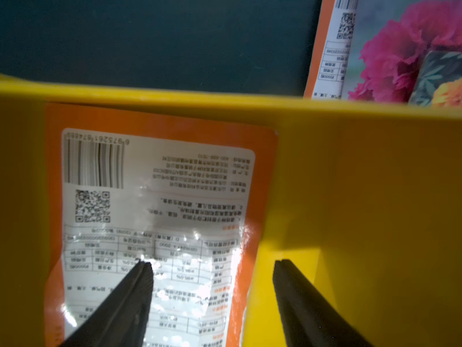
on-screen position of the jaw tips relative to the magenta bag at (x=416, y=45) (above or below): Below
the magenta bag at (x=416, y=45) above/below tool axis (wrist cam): Up by 3.8 inches
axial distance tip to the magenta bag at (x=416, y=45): 3.9 inches
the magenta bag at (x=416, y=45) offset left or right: Right by 5.7 inches
